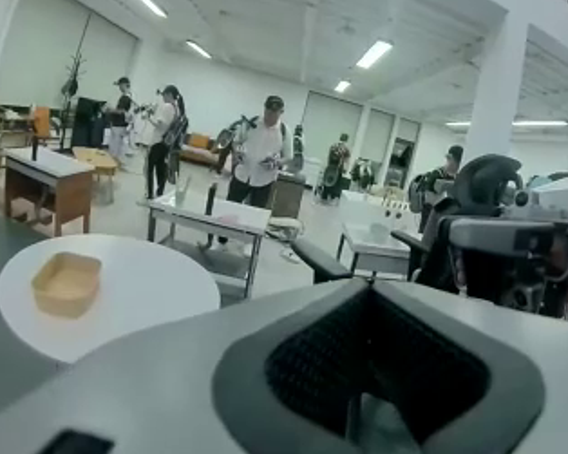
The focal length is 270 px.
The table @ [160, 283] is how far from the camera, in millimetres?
715 millimetres
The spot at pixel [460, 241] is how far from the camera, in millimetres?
177 millimetres
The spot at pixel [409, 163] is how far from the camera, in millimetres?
4181 millimetres
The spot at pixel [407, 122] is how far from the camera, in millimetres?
4001 millimetres
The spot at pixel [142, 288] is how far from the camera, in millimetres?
677 millimetres
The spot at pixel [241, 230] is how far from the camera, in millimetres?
1659 millimetres
